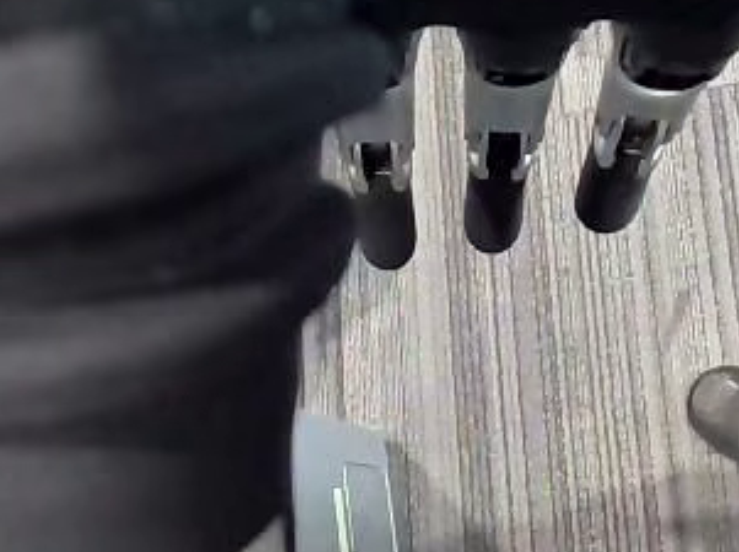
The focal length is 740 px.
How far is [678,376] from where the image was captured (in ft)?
1.772

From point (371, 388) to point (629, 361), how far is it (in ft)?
0.705

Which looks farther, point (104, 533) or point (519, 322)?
point (519, 322)

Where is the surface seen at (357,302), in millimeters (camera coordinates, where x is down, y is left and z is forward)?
(24, 10, 655)

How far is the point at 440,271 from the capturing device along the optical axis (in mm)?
633

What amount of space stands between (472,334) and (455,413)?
0.066 metres

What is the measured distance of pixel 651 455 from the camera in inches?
21.02

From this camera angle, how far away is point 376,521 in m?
0.538

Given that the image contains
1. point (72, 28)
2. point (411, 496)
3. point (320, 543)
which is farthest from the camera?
point (411, 496)

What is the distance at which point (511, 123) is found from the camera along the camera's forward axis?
5.92 inches

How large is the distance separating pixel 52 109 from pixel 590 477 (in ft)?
1.837

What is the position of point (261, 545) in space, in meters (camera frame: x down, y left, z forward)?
(0.025, 0.010, 0.069)

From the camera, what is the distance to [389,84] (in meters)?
0.066

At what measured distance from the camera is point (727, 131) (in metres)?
0.570

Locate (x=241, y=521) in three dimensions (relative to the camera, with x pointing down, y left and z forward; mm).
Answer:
(21, 11, 66)

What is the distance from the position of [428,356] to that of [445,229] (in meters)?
0.112

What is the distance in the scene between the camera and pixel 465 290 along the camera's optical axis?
2.036 feet

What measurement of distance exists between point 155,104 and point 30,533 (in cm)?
3.5

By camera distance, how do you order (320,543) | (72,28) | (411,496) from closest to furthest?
(72,28) < (320,543) < (411,496)

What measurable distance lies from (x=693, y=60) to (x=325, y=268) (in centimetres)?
7.1

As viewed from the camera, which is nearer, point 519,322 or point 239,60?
point 239,60

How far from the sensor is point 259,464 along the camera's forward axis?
66 mm

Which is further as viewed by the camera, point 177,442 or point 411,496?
point 411,496
